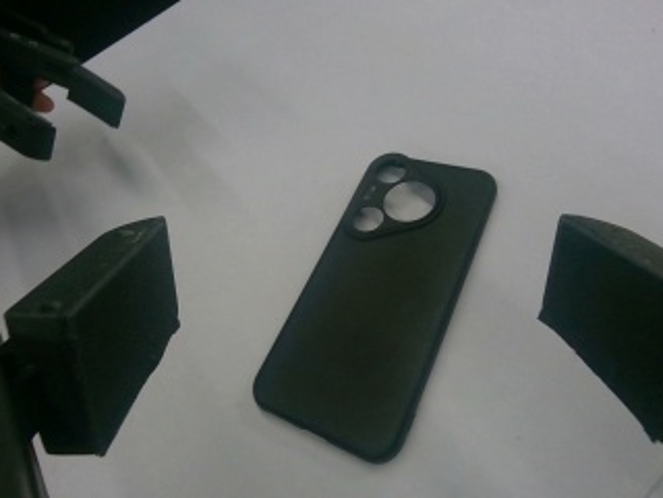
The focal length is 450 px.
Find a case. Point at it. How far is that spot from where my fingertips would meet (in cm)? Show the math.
Where the fingertips would meet: at (364, 275), depth ≈ 11.2 cm
Case: at (409, 258), depth ≈ 23.4 cm
Ahead = object depth - fingertip depth = 23.4 - 11.2 = 12.2 cm
Right of the fingertips ≈ 3.3 cm
Down from the fingertips ≈ -0.2 cm
Total distance = sqrt(ahead^2 + right^2 + down^2) = sqrt(12.2^2 + 3.3^2 + (-0.2)^2) = 12.6 cm
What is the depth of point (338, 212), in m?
0.275
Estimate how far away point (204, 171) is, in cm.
33.3
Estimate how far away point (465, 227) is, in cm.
23.5
